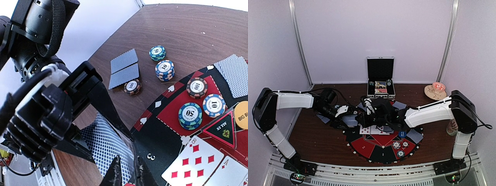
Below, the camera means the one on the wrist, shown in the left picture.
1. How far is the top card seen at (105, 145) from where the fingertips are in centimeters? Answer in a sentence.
The top card seen at (105, 145) is 4.5 centimetres away.
